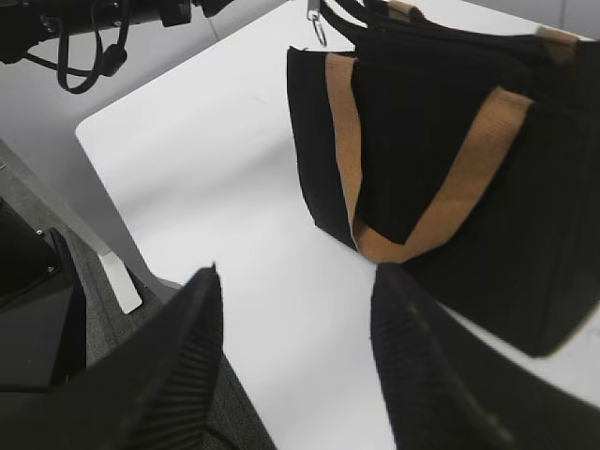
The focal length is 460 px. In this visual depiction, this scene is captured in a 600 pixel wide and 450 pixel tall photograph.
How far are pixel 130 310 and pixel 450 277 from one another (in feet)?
3.765

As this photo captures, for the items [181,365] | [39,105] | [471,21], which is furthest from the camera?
[39,105]

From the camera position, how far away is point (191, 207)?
0.573 meters

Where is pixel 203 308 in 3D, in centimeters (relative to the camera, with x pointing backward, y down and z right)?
(-9.8, 2.2, -2.1)

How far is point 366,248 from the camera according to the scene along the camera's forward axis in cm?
38.9

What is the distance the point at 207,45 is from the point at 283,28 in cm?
15.1

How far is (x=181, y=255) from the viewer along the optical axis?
1.714ft

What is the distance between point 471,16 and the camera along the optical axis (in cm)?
67.0

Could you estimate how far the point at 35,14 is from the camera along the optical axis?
360 millimetres

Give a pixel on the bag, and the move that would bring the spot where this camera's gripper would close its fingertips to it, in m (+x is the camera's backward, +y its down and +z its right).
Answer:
(422, 122), offset (-0.174, -0.080, 0.078)

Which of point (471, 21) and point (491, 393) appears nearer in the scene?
point (491, 393)

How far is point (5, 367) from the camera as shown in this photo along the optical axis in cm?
45.3

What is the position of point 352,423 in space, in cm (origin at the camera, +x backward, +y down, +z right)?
(-34.9, 16.2, 3.8)

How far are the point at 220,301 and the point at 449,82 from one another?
0.214 m

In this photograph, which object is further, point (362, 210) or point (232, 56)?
point (232, 56)

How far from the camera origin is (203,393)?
0.332 ft

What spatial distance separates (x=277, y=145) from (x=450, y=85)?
13.79 inches

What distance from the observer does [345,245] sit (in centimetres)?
46.3
